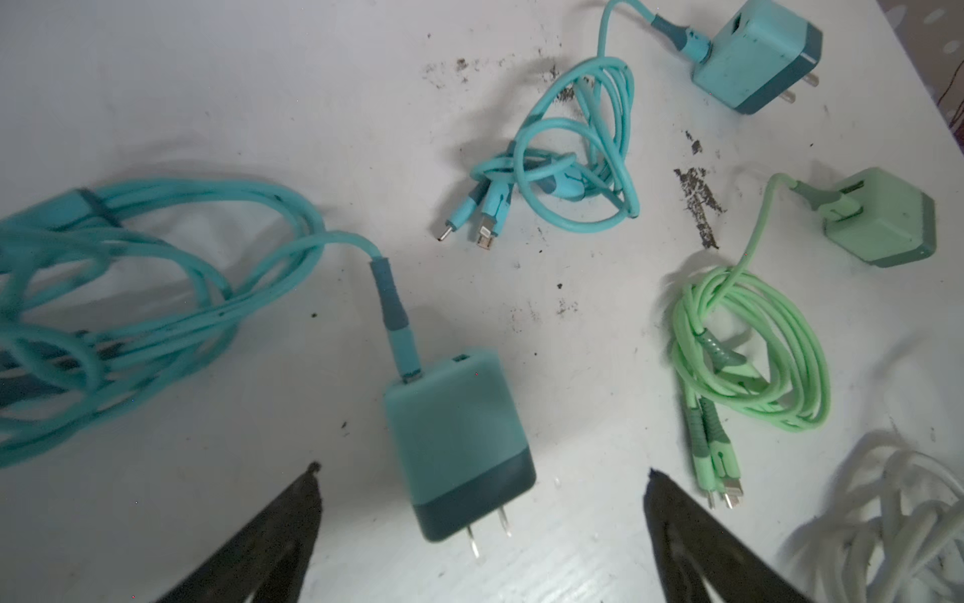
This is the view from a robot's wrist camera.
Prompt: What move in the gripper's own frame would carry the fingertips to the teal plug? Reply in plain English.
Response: 7 mm to the left, 1 mm up and 12 mm forward in the gripper frame.

